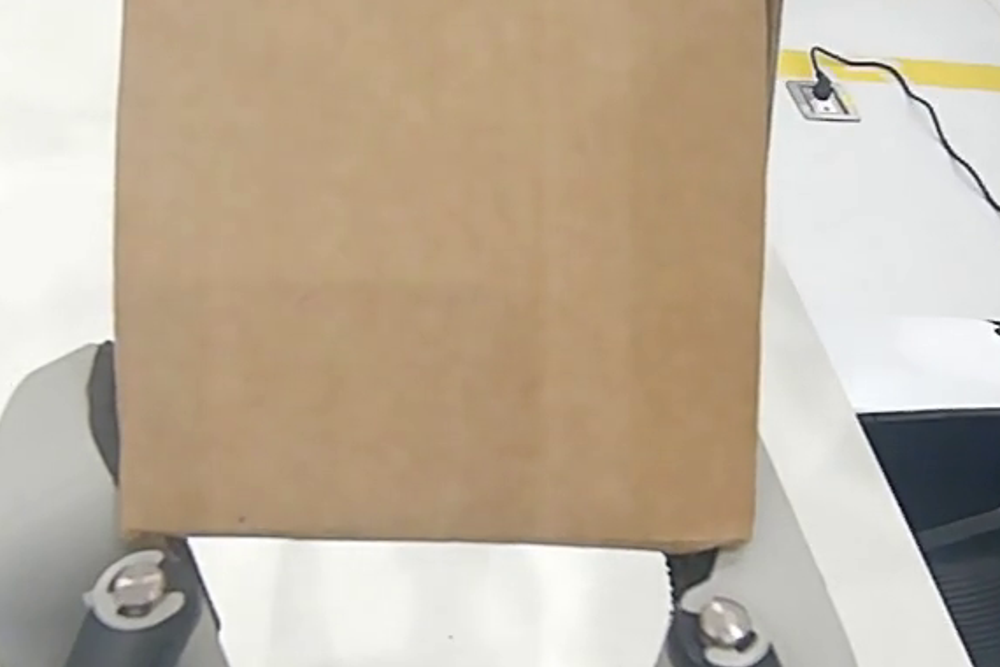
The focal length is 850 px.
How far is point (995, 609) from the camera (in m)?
0.666
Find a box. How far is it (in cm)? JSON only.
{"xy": [446, 111], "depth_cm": 9.6}
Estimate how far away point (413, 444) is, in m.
0.095
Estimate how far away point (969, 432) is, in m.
0.709
